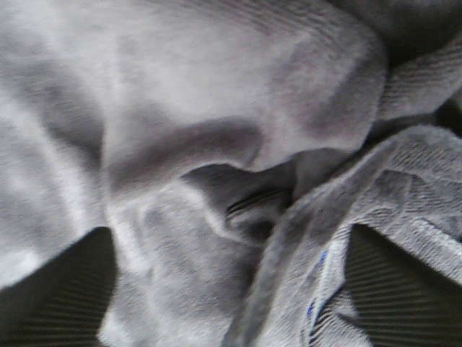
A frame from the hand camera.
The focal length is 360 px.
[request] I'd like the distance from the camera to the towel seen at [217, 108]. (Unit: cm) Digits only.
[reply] 12.7
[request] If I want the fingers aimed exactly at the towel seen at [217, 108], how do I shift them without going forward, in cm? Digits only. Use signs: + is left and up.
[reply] (0.4, 4.4)
